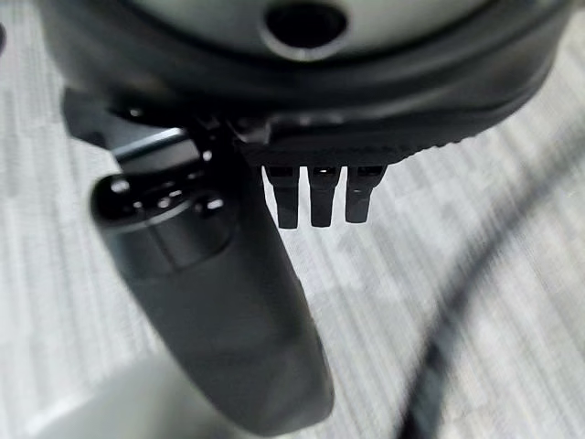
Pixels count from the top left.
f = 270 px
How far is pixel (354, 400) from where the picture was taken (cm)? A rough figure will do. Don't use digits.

Fifty-three centimetres.

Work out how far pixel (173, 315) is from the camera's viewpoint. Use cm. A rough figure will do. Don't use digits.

Six centimetres.

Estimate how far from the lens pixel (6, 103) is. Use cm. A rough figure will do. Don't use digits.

Sixty-eight centimetres.

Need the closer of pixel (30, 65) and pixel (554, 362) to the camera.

Pixel (554, 362).

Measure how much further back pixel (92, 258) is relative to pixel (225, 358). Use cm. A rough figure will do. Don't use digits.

Fifty-three centimetres.

